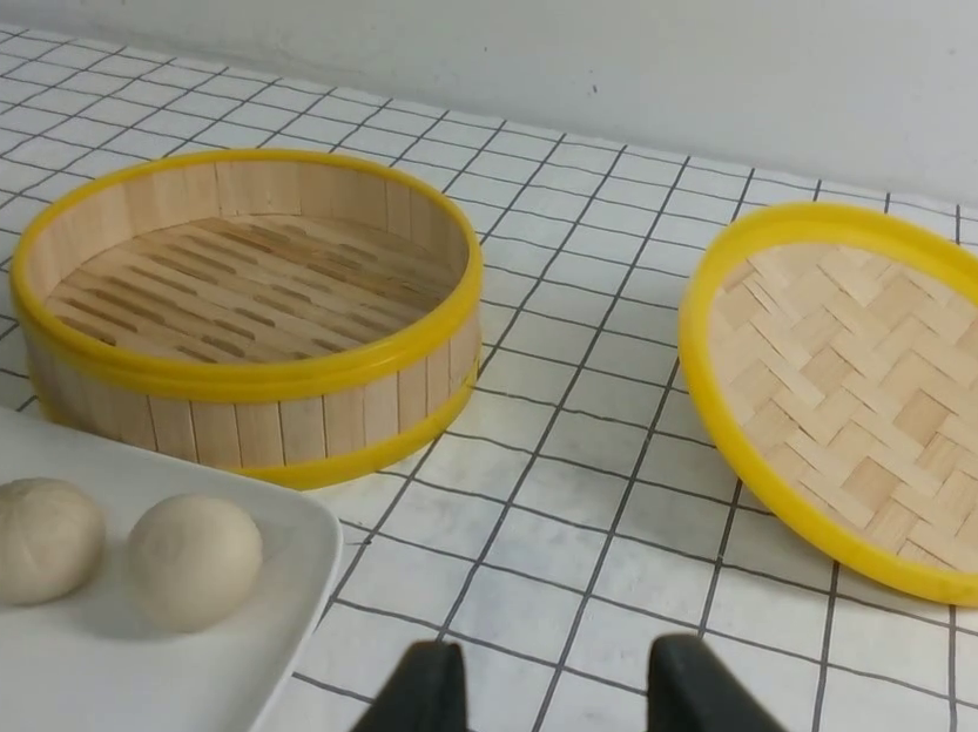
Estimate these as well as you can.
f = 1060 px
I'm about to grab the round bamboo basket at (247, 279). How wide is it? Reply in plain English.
The real width of the round bamboo basket at (247, 279) is roughly 0.203 m.

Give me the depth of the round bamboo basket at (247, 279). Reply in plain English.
Measured from the camera, the round bamboo basket at (247, 279) is 0.554 m away.

